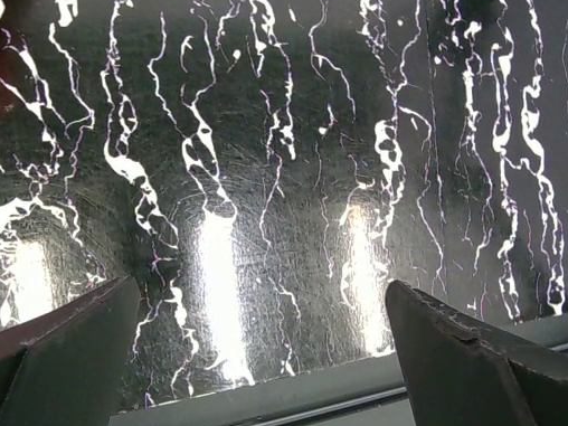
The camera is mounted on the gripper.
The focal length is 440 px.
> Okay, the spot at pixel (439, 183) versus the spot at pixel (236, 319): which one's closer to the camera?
spot at pixel (236, 319)
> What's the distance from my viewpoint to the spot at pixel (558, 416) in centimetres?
6.4
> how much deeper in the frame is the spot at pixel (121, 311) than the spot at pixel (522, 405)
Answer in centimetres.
5.9
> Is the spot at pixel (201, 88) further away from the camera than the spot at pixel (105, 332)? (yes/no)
yes
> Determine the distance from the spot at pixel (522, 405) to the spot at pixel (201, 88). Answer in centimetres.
30.4
